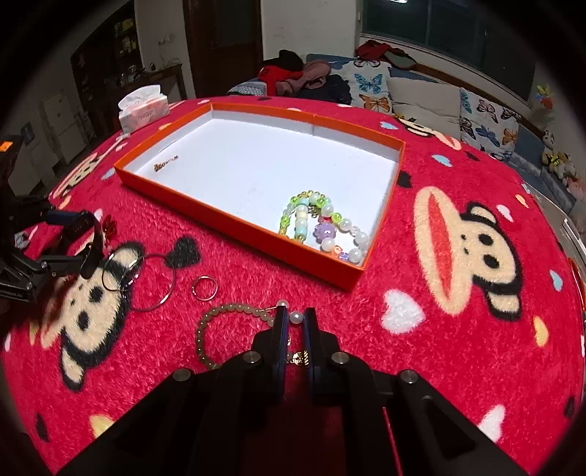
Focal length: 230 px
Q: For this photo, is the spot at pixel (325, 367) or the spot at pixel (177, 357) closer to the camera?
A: spot at pixel (325, 367)
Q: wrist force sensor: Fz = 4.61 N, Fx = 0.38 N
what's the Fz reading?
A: Fz is 4.61 N.
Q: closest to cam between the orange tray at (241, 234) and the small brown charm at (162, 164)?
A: orange tray
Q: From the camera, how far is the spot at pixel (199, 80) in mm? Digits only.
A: 1739
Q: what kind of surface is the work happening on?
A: A fuzzy red cloth with cartoon animal faces and hearts on it.
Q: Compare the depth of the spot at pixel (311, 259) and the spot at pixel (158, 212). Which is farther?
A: spot at pixel (158, 212)
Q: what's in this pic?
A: A gripper is at a beaded bracelet on a red patterned cloth, next to rings and an orange-rimmed white tray with more beaded jewelry in it, with a sofa and cushions behind.
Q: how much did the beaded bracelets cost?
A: Can't tell what they cost from a photo.
